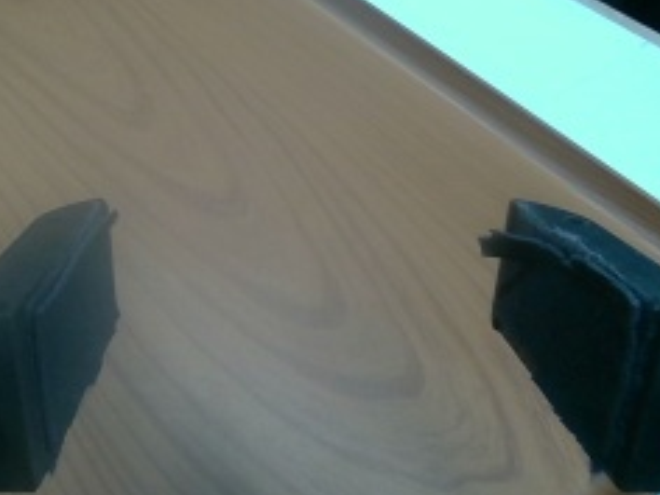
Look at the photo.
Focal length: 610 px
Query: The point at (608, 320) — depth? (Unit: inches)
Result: That's 3.2 in.
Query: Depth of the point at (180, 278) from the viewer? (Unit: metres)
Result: It's about 0.162 m away.
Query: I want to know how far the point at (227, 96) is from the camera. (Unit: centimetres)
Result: 22.3 cm.
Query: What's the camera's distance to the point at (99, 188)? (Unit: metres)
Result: Depth: 0.174 m.
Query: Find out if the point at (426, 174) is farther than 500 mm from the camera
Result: no
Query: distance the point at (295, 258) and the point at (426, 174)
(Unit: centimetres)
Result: That's roughly 7.3 cm.
